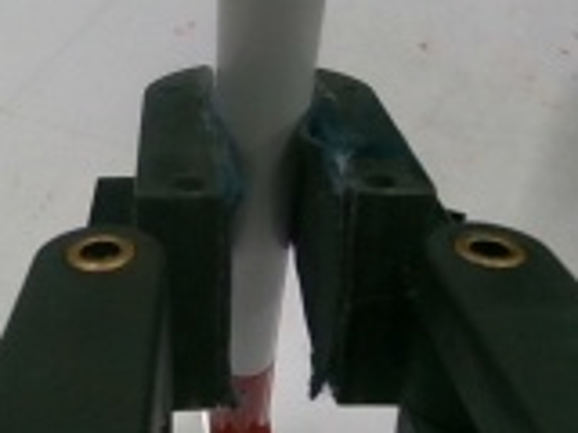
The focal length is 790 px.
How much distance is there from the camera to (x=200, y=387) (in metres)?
0.088

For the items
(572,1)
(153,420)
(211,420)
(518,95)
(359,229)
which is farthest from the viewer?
(572,1)

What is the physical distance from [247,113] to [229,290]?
0.023 m

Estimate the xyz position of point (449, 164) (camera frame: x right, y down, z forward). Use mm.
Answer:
(45, -15, 228)

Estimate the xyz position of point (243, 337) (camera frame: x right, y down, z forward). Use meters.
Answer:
(-0.007, 0.017, 0.113)

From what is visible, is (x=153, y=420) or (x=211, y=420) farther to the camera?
(x=211, y=420)

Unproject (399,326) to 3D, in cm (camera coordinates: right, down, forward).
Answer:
(1.2, 1.2, 9.0)

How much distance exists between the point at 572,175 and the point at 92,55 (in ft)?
0.505

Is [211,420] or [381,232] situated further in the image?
[211,420]

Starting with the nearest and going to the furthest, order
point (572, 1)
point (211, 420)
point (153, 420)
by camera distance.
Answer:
point (153, 420), point (211, 420), point (572, 1)

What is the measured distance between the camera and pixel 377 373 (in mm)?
92

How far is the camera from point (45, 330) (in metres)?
0.065

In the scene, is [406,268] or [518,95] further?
[518,95]

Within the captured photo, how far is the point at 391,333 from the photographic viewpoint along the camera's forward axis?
0.090m

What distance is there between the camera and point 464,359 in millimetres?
70

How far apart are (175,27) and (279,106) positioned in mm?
188

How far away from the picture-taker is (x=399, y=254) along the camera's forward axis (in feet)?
0.284

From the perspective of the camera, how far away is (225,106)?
0.097 m

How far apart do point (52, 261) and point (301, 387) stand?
105 mm

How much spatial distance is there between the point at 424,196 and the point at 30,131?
17.2 centimetres

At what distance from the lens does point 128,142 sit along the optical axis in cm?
22.8

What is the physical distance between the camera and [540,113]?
0.246m

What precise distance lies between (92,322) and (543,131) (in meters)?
0.199
